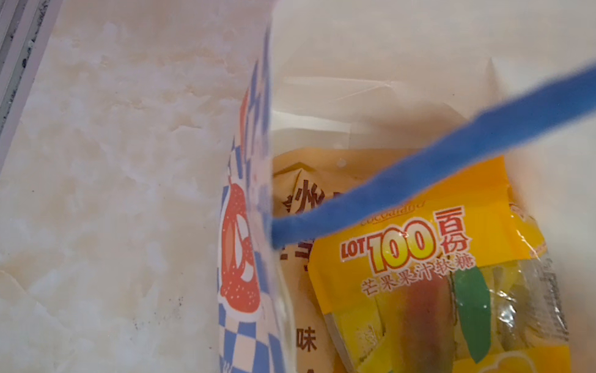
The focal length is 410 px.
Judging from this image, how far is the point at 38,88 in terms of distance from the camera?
35.4 cm

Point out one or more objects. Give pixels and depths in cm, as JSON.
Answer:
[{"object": "yellow mango packet", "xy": [443, 330], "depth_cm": 16.1}]

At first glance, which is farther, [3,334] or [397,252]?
[3,334]

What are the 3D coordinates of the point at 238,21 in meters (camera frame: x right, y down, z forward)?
(-0.055, -0.142, 0.378)

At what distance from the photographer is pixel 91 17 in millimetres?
367

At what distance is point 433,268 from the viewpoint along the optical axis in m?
0.161

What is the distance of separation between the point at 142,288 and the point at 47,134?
146mm

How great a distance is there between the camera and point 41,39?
37.4 cm

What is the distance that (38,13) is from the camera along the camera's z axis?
385 mm

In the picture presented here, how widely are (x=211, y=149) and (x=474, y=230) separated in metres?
0.251

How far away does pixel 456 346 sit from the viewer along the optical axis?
0.160 m

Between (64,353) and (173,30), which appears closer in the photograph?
(64,353)

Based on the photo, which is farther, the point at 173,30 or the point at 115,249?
the point at 173,30

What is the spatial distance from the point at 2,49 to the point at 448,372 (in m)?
0.456

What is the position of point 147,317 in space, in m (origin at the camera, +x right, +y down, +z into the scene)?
(-0.122, 0.099, 0.335)

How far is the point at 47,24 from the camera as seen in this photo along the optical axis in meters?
0.377

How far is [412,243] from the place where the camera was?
0.162 metres
